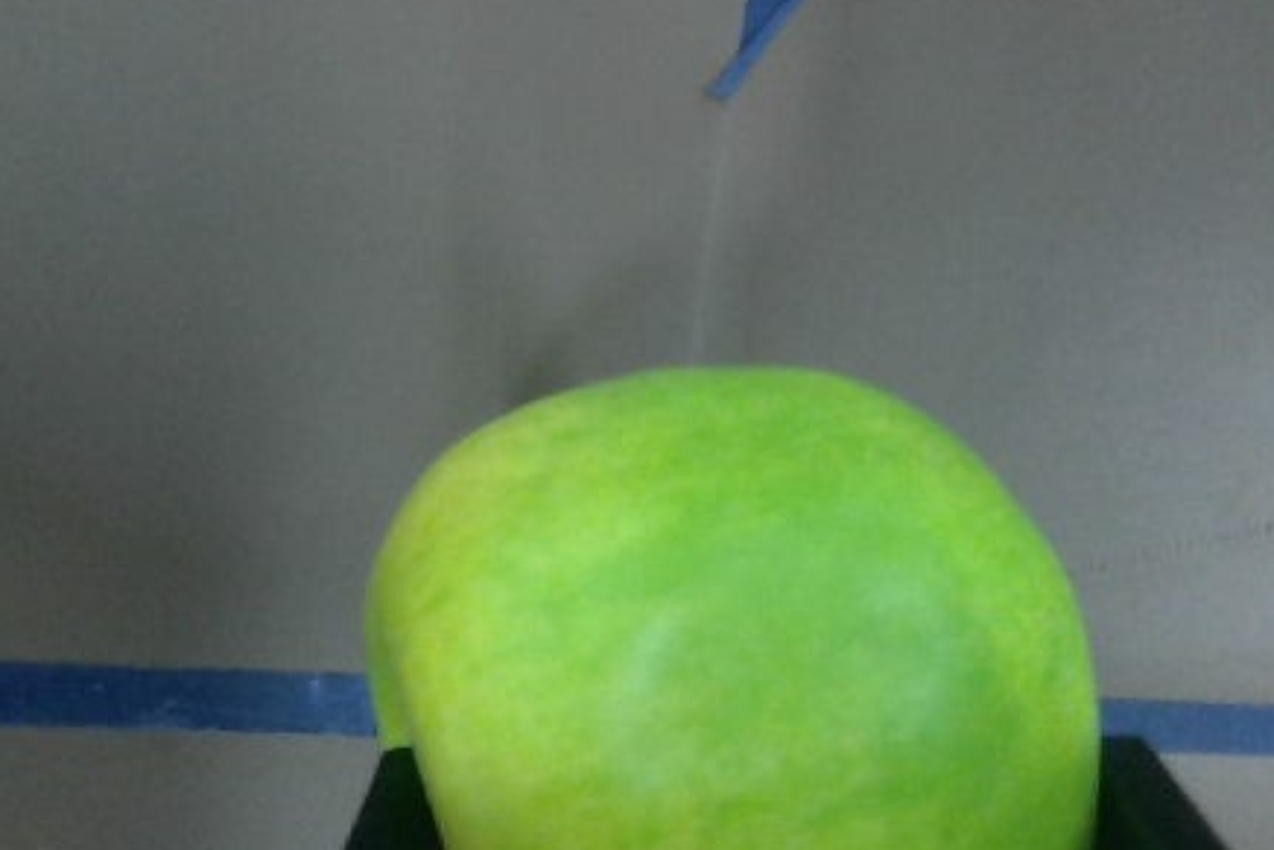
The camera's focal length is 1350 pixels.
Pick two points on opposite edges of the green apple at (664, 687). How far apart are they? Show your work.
Real span ≈ 9.0 cm
Edge pixels: (375, 687), (1094, 687)
Span in pixels = 1094 − 375 = 719 px
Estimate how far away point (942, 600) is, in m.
0.156
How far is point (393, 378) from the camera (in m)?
0.203
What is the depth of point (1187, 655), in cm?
24.1
